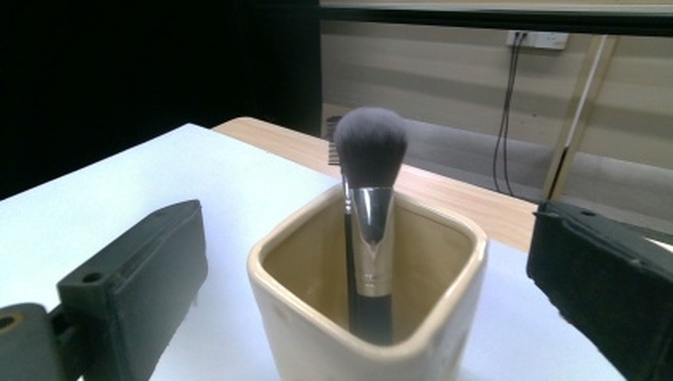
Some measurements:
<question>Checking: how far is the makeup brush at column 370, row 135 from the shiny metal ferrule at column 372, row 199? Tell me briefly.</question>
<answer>I'd say 3.0cm.</answer>
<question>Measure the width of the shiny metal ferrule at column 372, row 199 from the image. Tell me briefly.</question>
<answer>Something like 1.9cm.</answer>
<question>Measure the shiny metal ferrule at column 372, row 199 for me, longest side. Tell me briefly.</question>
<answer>About 4.9cm, I think.</answer>
